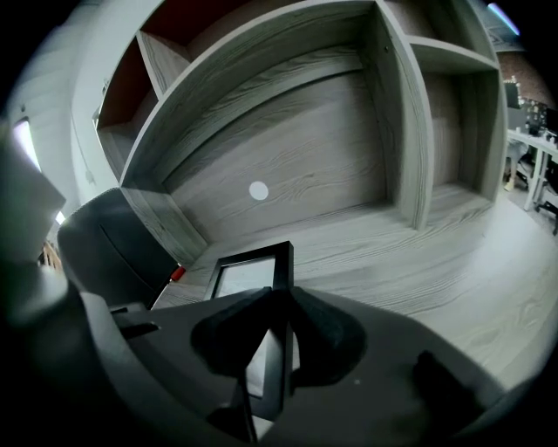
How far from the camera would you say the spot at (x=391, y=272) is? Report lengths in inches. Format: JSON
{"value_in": 5.7}
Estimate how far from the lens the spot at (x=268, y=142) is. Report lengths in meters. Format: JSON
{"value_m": 0.250}
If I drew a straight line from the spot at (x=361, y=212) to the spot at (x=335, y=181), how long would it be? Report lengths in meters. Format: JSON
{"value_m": 0.093}
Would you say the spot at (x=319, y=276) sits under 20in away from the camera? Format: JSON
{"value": true}
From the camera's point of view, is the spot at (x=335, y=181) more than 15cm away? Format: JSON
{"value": true}
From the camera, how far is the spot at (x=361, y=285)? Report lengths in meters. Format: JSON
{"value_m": 0.154}
